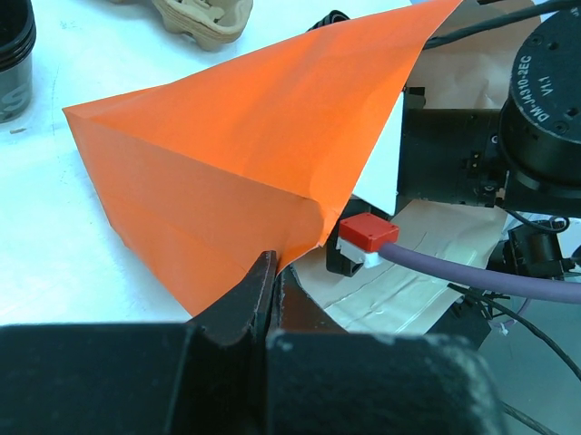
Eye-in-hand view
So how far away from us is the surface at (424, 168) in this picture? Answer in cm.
Roughly 20.3 cm
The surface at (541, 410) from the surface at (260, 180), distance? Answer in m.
Roughly 0.669 m
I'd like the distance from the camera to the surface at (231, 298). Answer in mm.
Roughly 95 mm
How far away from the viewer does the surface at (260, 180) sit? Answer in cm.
Roughly 13.1 cm
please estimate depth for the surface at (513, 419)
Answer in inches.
Roughly 20.5 in
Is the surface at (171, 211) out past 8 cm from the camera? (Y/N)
Y
